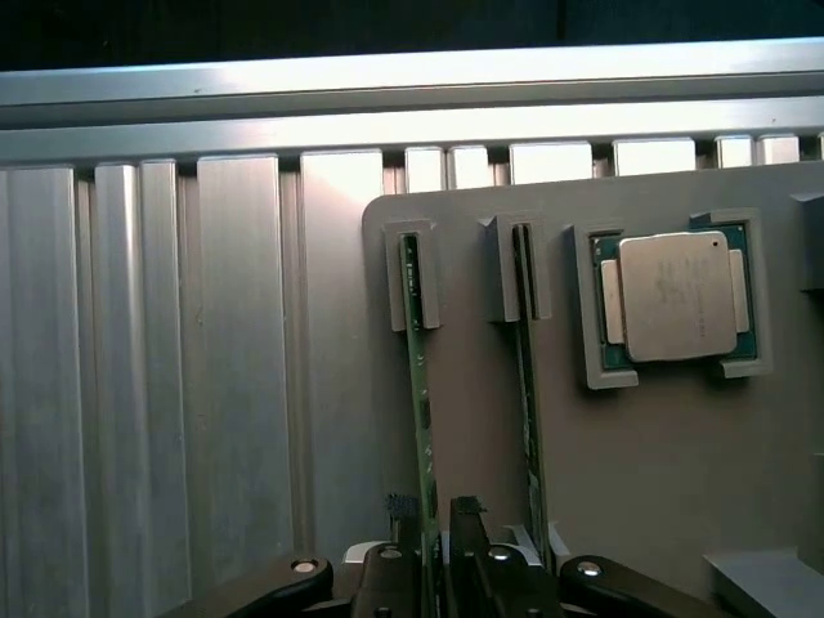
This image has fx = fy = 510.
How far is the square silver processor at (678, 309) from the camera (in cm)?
17.1
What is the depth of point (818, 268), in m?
0.179
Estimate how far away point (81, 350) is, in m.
0.194
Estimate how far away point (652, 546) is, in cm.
18.3
